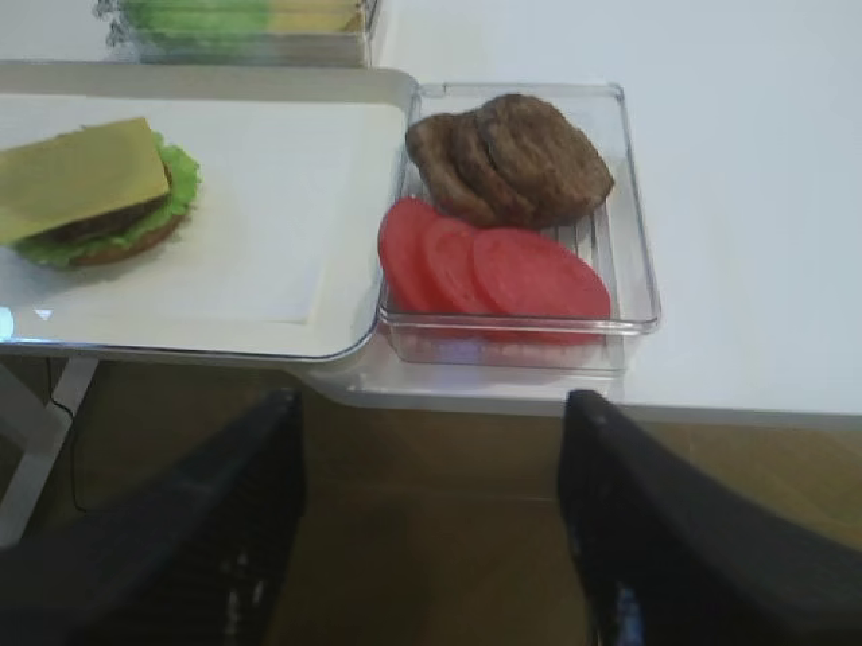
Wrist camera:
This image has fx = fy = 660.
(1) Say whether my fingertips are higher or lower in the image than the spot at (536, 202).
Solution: lower
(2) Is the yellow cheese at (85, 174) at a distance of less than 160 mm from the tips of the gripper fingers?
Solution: no
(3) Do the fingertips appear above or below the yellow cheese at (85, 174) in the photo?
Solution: below
